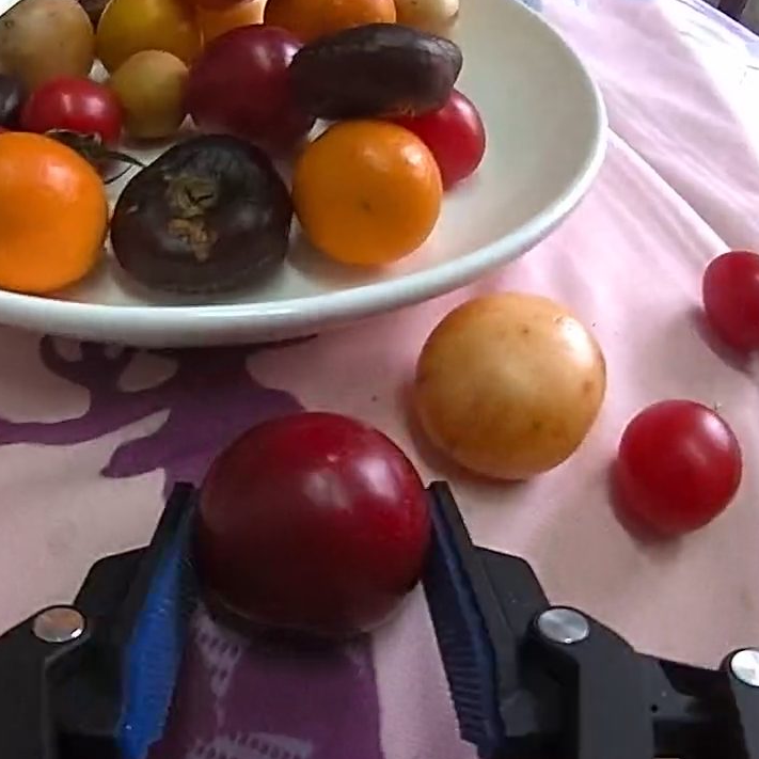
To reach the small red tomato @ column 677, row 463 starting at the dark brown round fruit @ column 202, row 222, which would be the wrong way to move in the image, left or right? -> left
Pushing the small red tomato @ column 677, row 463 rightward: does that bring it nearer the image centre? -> no
